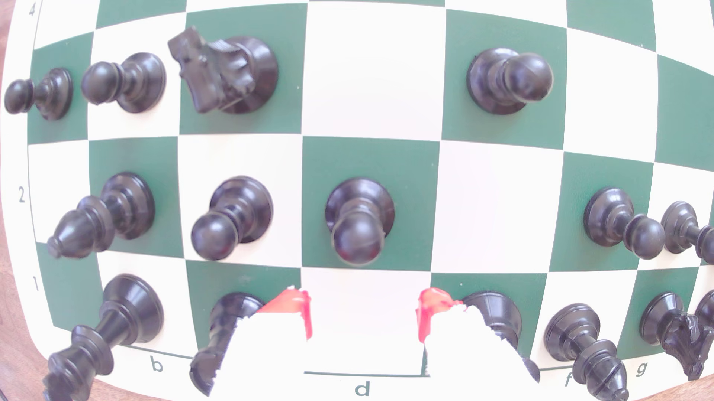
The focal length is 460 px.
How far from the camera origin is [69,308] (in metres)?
0.135

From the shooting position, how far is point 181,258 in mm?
130

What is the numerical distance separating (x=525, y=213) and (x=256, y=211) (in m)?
0.076

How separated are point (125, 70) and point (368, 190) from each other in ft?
0.252

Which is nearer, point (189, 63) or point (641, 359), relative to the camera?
point (189, 63)

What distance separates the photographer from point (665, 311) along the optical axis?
0.131 meters

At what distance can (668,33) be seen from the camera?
0.113 metres

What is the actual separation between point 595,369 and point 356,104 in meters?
0.099

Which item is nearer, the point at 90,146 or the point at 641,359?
the point at 90,146

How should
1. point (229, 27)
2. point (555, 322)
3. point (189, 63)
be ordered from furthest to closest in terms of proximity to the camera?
point (555, 322) > point (229, 27) > point (189, 63)

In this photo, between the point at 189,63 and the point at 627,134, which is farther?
the point at 627,134

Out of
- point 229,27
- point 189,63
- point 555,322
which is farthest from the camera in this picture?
point 555,322

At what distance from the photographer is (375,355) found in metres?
0.138

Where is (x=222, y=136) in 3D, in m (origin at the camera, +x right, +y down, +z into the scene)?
(-0.043, -0.020, 0.121)

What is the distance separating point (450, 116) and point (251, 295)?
3.05 inches

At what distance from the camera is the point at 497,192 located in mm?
126

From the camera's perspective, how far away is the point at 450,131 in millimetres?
121

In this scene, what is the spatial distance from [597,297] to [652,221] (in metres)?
0.044

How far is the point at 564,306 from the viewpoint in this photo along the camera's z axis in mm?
135

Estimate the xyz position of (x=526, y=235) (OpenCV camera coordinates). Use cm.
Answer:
(4.4, 0.8, 12.9)

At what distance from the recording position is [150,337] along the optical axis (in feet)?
0.428

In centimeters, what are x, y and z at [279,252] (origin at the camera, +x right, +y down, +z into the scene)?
(-2.8, 1.2, 12.9)

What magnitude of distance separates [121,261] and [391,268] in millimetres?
89
